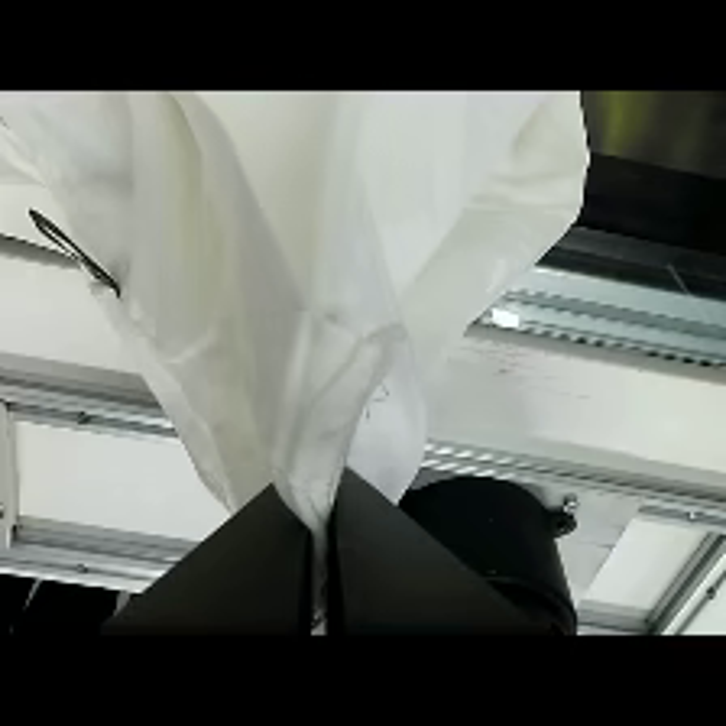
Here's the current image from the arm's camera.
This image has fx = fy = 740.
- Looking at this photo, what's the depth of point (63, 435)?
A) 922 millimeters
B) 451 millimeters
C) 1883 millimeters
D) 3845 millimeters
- B) 451 millimeters
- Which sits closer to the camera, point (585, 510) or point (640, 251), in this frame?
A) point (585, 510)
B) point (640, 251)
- B) point (640, 251)
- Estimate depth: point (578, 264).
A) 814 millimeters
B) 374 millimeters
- B) 374 millimeters
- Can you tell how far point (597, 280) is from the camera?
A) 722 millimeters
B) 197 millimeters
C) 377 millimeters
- C) 377 millimeters
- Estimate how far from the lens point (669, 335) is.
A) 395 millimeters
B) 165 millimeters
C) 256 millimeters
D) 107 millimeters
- A) 395 millimeters
